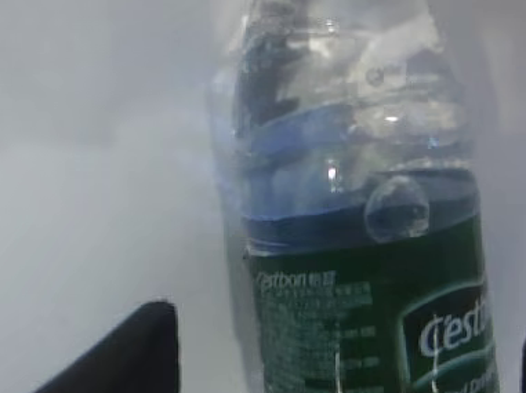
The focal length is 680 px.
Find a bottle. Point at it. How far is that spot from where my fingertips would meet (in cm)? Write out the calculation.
Where the fingertips would meet: pixel (352, 349), depth ≈ 12.0 cm
Bottle: pixel (359, 186), depth ≈ 14.9 cm
Ahead = object depth - fingertip depth = 14.9 - 12.0 = 2.9 cm
Right of the fingertips ≈ 0.2 cm
Down from the fingertips ≈ -2.8 cm
Total distance = √(ahead² + right² + down²) = √(2.9² + 0.2² + (-2.8)²) = 4.0 cm
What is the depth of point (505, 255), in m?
0.214
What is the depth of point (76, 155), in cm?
18.1
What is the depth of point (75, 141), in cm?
18.1
